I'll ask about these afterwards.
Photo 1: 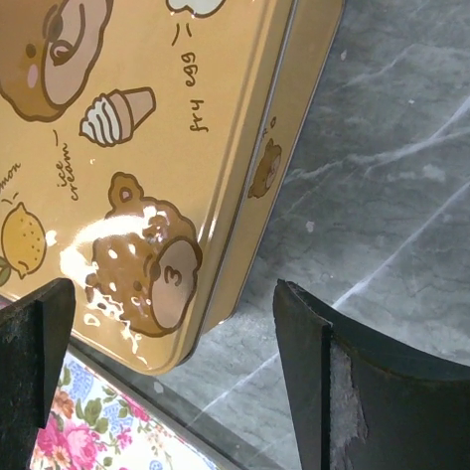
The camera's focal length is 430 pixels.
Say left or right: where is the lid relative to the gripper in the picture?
left
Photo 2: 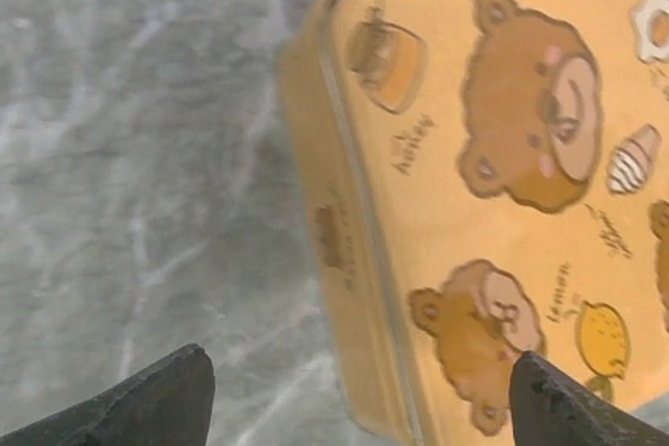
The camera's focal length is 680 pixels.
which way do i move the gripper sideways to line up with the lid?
right
